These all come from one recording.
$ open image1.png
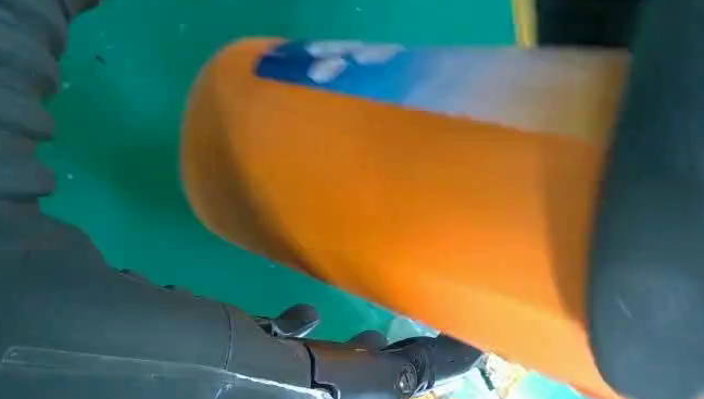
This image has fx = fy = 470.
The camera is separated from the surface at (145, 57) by 19.0 centimeters.
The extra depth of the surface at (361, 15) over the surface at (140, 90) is 4.0 centimeters.
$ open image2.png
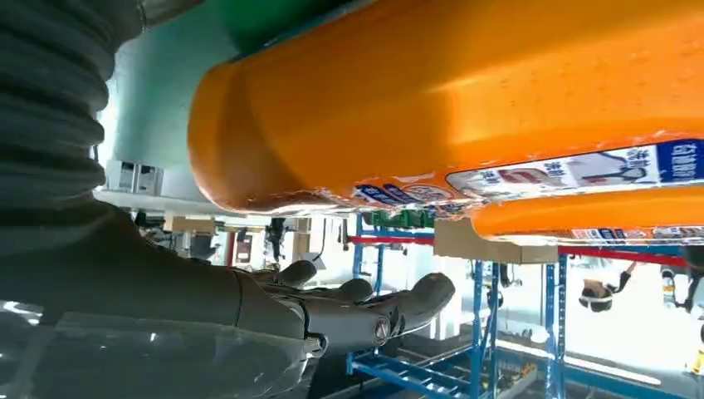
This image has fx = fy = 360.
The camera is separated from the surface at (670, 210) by 22.2 centimeters.
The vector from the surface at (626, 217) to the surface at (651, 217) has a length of 1.3 centimeters.
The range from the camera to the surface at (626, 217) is 23.8 centimeters.
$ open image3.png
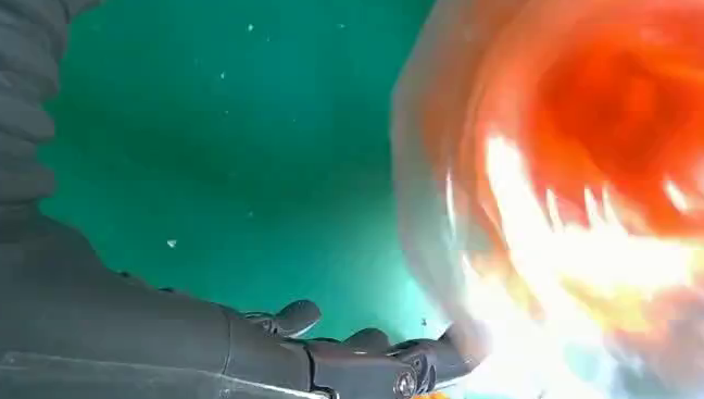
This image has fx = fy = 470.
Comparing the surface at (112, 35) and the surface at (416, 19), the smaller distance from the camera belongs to the surface at (112, 35).
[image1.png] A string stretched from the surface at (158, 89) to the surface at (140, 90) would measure 0.7 centimeters.
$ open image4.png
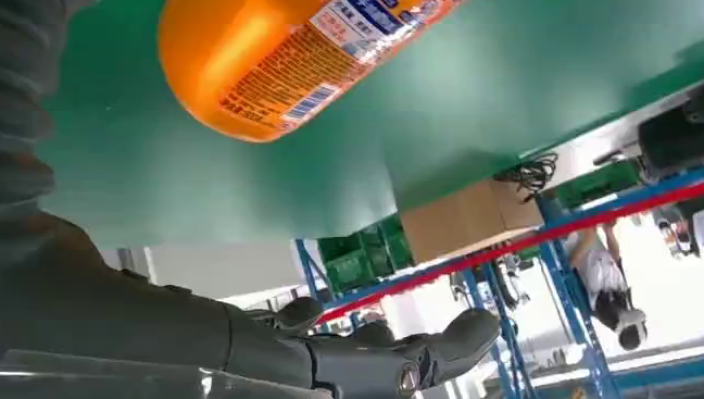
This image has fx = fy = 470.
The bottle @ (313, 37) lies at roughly 19.8 centimeters from the camera.
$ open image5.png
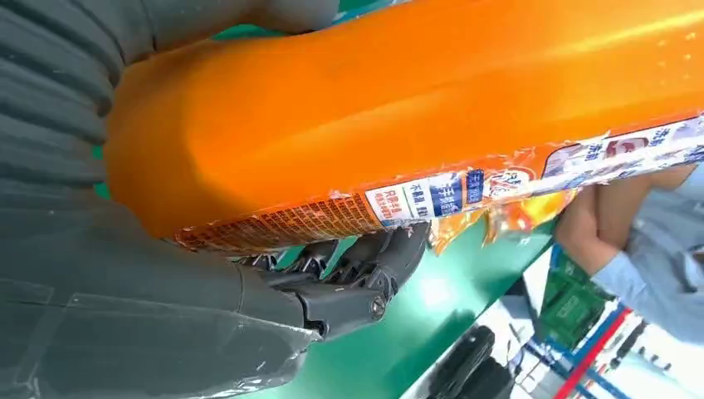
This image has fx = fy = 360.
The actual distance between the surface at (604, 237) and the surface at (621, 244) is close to 2.8 centimeters.
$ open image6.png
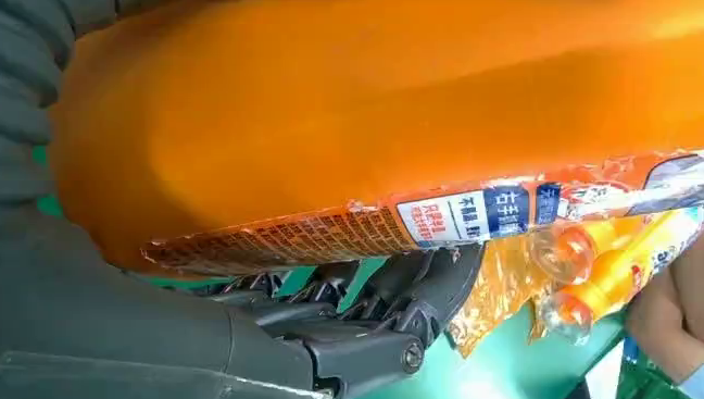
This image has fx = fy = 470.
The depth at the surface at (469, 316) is 43.2 centimeters.
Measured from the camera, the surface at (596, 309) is 45.8 centimeters away.
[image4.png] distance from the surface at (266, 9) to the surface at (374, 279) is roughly 239.2 centimeters
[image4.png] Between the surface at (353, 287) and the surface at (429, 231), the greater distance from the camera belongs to the surface at (353, 287).
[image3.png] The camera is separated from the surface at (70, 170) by 20.8 centimeters.
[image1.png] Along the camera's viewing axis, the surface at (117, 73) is 18.7 centimeters out.
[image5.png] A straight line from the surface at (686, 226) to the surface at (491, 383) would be 46.2 centimeters long.
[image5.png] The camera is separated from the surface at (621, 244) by 64.8 centimeters.
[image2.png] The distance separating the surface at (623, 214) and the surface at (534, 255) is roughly 53.7 centimeters.
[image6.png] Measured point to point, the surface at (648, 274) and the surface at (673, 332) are 22.9 centimeters apart.
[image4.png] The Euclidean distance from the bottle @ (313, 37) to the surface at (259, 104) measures 4.6 centimeters.
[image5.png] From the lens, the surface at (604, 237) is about 66.3 centimeters away.
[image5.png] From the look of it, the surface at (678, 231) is 56.4 centimeters from the camera.
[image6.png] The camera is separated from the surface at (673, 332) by 62.2 centimeters.
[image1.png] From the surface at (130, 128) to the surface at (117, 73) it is 2.2 centimeters.
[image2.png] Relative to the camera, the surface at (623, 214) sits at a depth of 23.9 centimeters.
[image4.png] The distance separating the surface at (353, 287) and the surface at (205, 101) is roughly 241.4 centimeters.
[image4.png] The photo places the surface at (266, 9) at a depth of 18.9 centimeters.
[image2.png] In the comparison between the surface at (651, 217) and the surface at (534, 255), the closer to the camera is the surface at (651, 217).
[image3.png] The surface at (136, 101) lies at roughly 21.0 centimeters from the camera.
